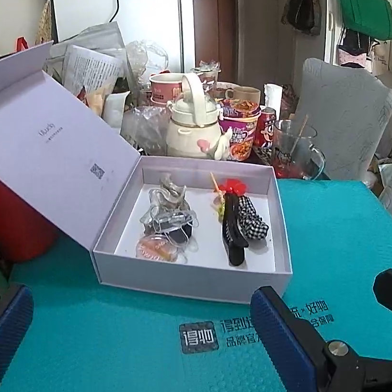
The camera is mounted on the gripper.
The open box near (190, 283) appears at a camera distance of 31.6 centimeters.
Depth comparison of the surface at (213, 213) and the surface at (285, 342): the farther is the surface at (213, 213).
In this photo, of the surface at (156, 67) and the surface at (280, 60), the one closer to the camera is the surface at (156, 67).
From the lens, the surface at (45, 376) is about 22.7 centimeters away.
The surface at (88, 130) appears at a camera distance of 40.4 centimeters.
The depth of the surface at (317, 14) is 174.0 centimeters.
